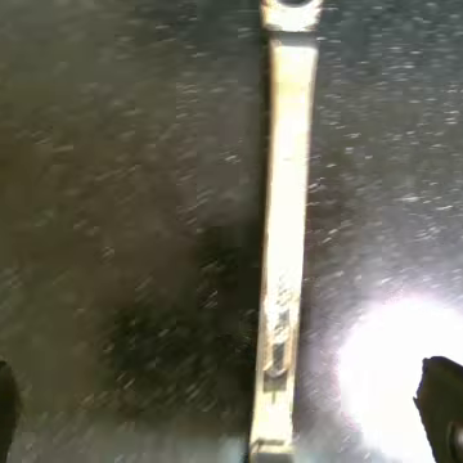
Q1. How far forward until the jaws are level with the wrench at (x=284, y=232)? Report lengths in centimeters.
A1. 6.3

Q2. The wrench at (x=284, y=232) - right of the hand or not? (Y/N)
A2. Y

